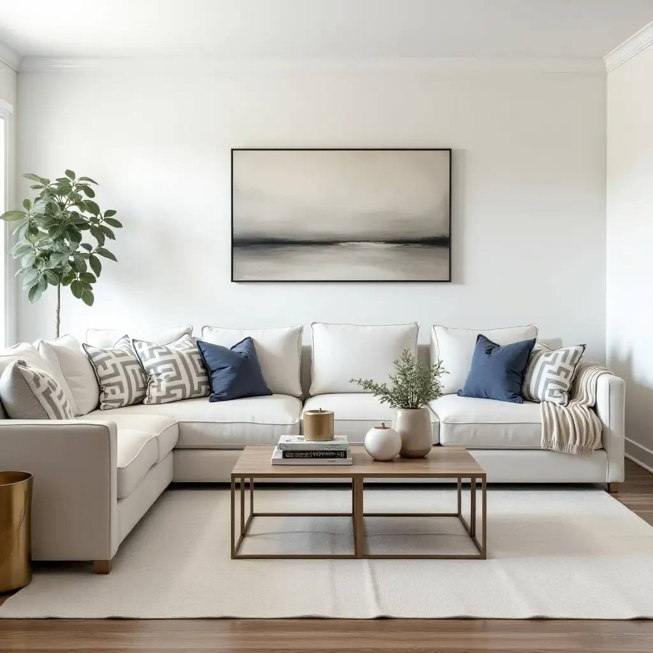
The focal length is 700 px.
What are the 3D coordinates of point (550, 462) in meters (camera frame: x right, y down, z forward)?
(1.24, 0.75, 3.86)

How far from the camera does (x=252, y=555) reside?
2.89 m

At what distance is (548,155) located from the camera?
5.07 metres

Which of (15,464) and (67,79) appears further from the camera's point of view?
(67,79)

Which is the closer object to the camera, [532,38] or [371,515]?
[371,515]

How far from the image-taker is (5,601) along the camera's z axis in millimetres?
2461

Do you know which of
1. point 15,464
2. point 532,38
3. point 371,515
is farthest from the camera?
point 532,38

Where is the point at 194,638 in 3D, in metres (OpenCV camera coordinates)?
(-0.42, 0.98, 2.20)

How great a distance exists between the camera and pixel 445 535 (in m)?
3.15

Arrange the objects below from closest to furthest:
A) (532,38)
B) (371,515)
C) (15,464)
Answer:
(15,464) < (371,515) < (532,38)

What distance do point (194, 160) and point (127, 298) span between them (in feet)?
3.64

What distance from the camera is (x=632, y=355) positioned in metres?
4.72

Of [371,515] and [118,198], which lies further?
[118,198]

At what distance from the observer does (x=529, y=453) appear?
388cm

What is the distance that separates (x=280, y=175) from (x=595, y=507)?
302cm

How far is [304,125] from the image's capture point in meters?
5.04

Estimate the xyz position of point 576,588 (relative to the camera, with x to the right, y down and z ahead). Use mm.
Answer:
(920, 962, 2568)

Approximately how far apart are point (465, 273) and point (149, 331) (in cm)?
227

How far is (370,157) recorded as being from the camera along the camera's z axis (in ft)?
16.5

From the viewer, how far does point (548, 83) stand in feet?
16.6

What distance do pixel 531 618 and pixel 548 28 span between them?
3.61m

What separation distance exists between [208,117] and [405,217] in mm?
1594

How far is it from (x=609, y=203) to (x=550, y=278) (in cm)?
67
